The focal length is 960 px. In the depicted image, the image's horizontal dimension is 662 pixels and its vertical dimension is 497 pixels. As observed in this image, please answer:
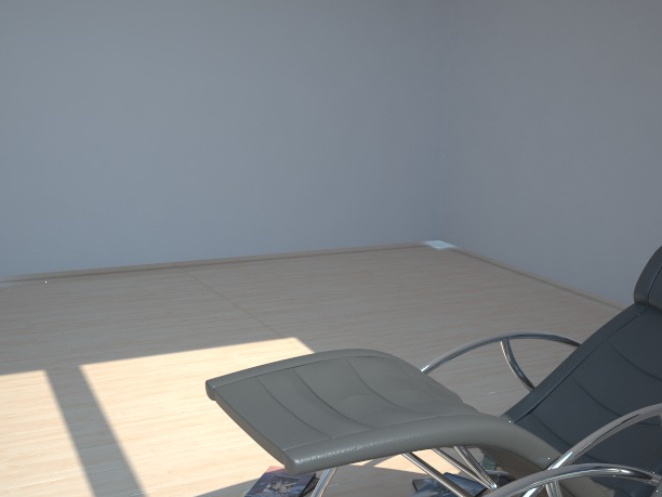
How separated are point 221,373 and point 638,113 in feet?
10.3

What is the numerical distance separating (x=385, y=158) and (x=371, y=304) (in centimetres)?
189

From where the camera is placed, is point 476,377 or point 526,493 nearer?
point 526,493

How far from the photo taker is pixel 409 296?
6493 millimetres

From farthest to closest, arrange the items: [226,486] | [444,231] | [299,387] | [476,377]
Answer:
[444,231] > [476,377] > [226,486] > [299,387]

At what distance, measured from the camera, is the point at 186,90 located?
22.7 ft

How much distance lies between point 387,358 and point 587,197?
3.87 m

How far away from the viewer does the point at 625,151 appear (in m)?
6.15

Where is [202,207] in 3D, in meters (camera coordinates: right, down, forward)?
(-0.95, -0.30, 7.15)

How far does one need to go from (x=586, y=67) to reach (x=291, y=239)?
260 centimetres

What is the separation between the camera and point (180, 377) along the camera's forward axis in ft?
15.9

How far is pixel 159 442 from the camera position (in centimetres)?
406

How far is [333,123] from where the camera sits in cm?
751

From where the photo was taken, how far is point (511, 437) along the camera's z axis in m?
2.53

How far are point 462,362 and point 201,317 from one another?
5.48 feet

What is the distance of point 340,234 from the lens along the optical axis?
7737 mm

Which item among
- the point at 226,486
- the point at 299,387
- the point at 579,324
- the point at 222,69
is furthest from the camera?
the point at 222,69

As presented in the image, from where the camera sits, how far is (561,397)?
11.0ft

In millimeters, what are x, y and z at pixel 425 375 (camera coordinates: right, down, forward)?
(304, 406, 3063)

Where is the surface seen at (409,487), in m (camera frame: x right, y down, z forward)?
(0.30, 0.92, 3.68)

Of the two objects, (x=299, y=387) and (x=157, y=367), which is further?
(x=157, y=367)

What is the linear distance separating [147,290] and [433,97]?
115 inches

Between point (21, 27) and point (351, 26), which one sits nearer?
point (21, 27)
